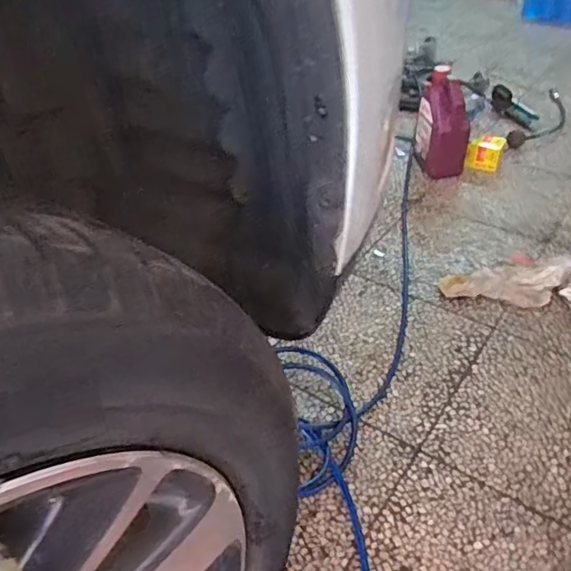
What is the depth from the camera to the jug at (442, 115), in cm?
166.3
